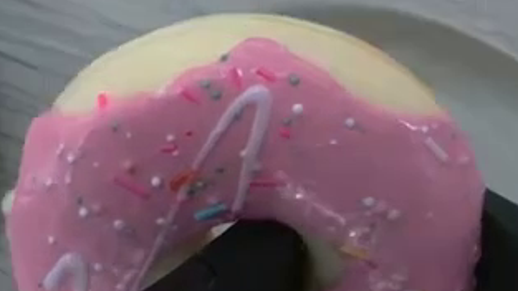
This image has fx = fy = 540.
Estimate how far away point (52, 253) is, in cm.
8.5
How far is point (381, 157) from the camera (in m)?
0.083
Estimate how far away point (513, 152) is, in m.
0.172
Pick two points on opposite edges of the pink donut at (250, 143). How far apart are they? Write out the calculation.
True size: about 7.9 cm
Edges: (27, 135), (470, 289)
Size in pixels = sqrt((470 - 27)^2 + (289 - 135)^2) = 469 px
